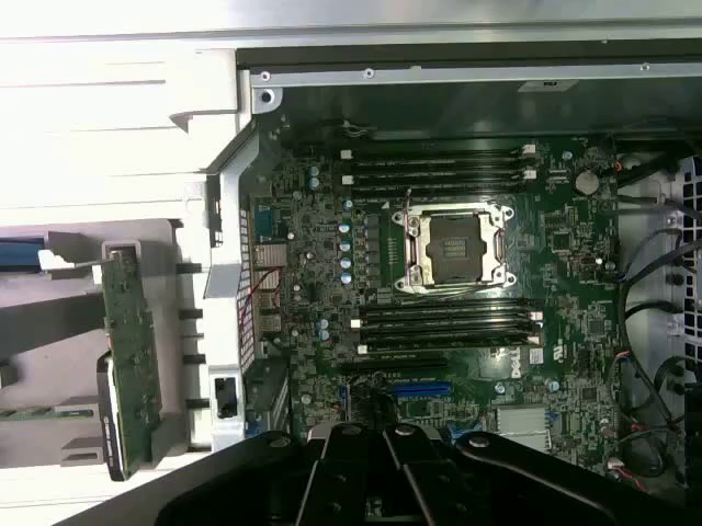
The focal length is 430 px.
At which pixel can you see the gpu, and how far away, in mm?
[132,352], 315 mm

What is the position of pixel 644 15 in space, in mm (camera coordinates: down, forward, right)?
(-217, 367, 253)

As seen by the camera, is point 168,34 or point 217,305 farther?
point 168,34

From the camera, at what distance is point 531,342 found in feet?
1.155

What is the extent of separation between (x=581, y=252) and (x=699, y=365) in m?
0.138

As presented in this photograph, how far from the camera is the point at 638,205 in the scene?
37.9 cm

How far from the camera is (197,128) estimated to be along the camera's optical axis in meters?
0.208

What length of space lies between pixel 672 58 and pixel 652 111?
3.74 inches

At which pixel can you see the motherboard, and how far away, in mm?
(570,263), 365 mm

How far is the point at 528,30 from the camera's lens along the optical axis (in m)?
0.367

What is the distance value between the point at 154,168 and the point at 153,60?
0.091m

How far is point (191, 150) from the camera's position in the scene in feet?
0.692

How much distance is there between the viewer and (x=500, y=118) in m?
0.312

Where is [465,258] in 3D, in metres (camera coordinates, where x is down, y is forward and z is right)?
(-0.008, 0.359, 0.096)

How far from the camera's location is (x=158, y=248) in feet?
1.182

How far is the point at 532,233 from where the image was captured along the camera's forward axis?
363 millimetres

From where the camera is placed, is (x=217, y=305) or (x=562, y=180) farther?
(x=562, y=180)

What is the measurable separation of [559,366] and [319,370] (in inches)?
8.09

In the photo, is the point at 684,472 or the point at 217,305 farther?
the point at 684,472
